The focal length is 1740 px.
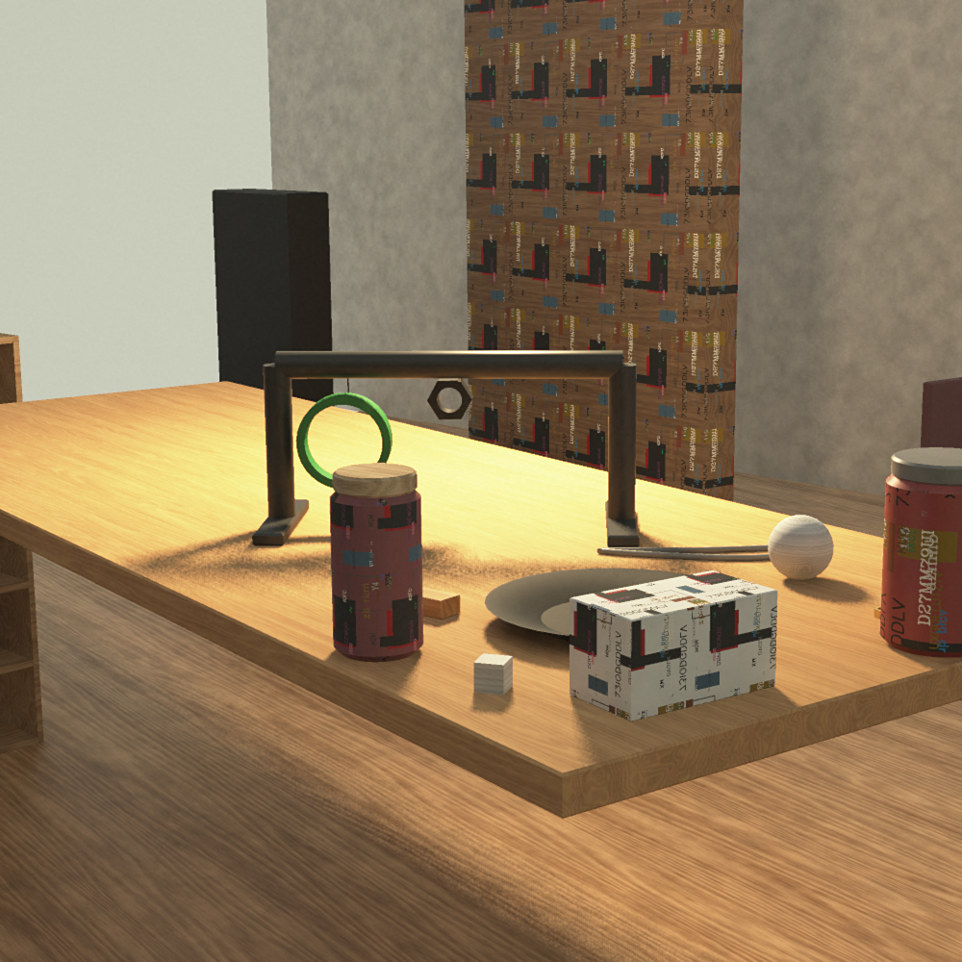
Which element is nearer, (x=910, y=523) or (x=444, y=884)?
(x=910, y=523)

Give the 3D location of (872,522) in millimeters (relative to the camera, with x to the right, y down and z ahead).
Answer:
(1044, 112, 4635)

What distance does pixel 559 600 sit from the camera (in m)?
1.440

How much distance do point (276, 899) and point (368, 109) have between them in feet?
14.127

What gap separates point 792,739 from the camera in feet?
3.895

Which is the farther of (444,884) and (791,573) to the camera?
(444,884)

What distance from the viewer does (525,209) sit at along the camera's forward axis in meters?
3.892

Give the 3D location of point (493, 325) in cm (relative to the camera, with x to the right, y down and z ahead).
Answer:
(3.0, -36.2, 404.5)

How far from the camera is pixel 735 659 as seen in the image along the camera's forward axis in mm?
1206

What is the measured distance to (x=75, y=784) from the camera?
2830 mm

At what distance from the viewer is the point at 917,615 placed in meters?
1.291

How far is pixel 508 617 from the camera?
1.357 meters

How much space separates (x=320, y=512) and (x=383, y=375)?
0.624ft

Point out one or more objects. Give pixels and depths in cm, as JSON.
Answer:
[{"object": "ball", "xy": [800, 547], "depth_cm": 149.0}]

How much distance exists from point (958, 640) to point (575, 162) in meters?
2.574

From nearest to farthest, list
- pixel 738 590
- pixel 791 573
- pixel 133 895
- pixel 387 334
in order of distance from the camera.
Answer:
pixel 738 590, pixel 791 573, pixel 133 895, pixel 387 334

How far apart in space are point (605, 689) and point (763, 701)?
0.370 feet

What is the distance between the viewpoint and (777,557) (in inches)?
59.16
